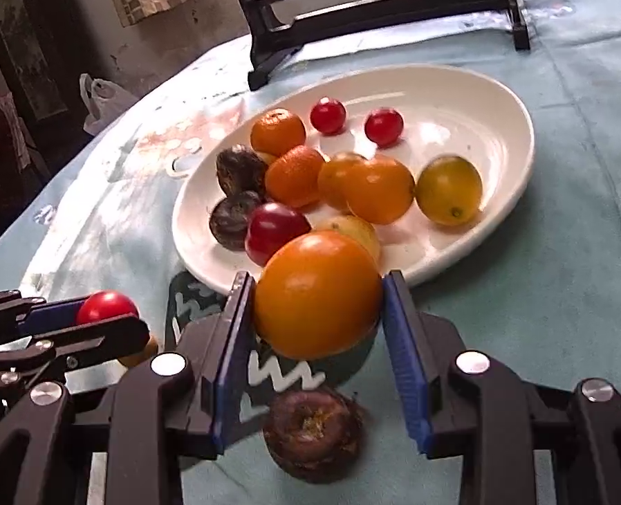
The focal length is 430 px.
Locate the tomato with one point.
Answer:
(107,308)

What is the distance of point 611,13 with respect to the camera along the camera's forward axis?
0.346m

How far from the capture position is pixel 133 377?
75 mm

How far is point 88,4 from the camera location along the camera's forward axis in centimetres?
131.6

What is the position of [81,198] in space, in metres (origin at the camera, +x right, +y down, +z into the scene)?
(-0.271, -0.054, 0.451)

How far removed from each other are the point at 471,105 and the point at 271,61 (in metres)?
0.351

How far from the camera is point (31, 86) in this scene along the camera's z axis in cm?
148.1

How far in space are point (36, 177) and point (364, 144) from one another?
2.037m

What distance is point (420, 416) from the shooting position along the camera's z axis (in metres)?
0.074

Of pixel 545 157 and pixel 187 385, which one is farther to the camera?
pixel 545 157

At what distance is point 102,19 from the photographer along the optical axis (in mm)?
1355

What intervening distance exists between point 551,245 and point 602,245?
0.029 m

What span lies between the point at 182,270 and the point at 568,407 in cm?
26.1

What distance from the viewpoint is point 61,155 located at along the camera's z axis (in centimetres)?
170.0

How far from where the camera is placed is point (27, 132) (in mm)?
1686

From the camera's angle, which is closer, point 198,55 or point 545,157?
point 545,157

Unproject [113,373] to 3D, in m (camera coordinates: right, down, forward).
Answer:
(-0.127, 0.083, 0.249)

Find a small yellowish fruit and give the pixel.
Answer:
(144, 354)

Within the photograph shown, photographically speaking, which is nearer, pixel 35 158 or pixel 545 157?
pixel 545 157
